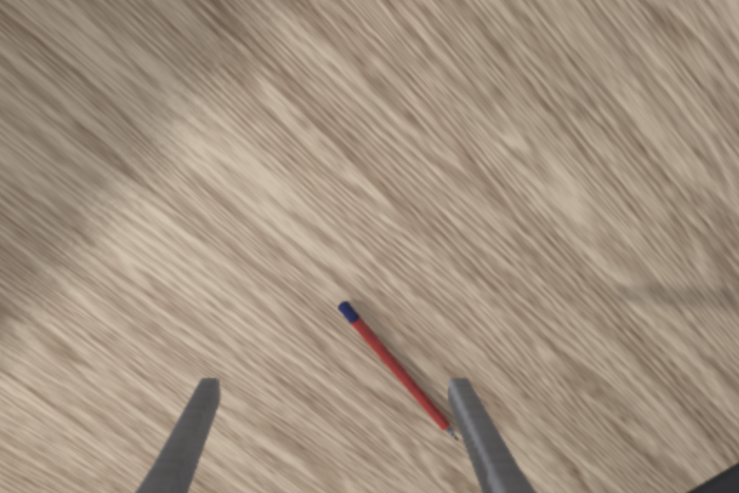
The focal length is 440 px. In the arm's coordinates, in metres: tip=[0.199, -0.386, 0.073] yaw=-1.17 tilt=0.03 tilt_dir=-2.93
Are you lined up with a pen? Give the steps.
Pen: at (394, 366)
Going straight down, the gripper lands at: (333, 266)
Gap right in the picture ≈ 0.040 m
Gap up in the picture ≈ -0.070 m
Picture right, in the arm's axes = (cos(yaw), sin(yaw)) = (cos(-1.17), sin(-1.17)) = (0.390, -0.921)
Picture up, in the arm's axes = (-sin(yaw), cos(yaw)) = (0.921, 0.390)
Move = gap right × picture right + gap up × picture up = 0.040 × (0.390, -0.921) + (-0.070) × (0.921, 0.390) = (-0.049, -0.064) m
New position = tip + move = (0.199, -0.386) + (-0.049, -0.064) = (0.150, -0.450) m
Length of the move = √((-0.049)² + (-0.064)²) = 0.081 m
Lined up (within 0.02 m)? 0.081 ≥ 0.02, so no
